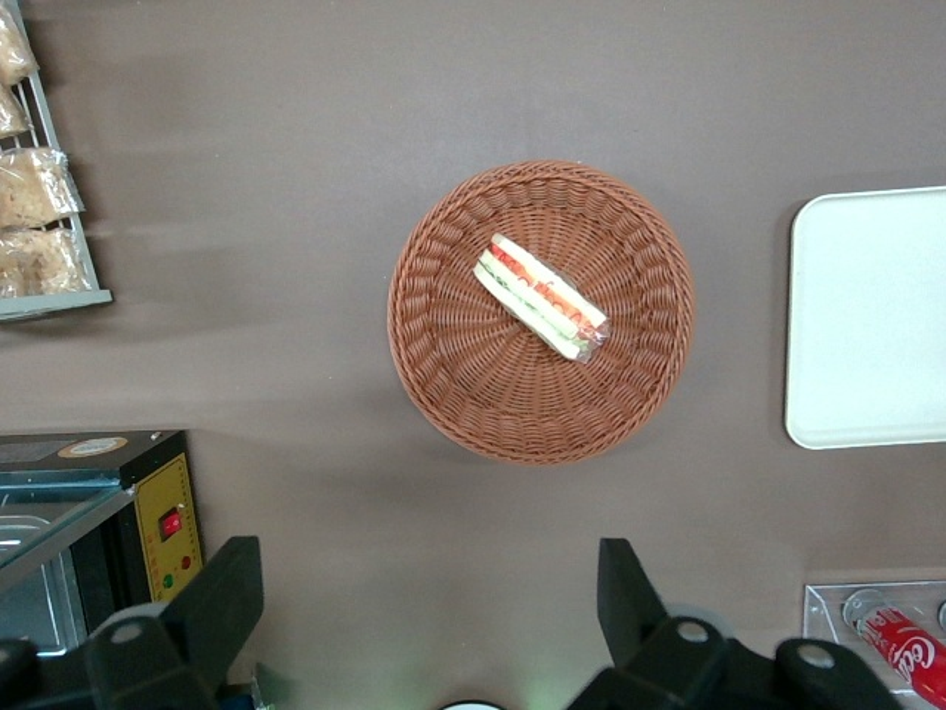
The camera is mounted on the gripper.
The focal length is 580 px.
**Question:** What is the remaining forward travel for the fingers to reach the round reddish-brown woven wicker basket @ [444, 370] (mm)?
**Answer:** Approx. 439 mm

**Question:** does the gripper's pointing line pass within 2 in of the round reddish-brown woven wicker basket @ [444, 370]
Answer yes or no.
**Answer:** Yes

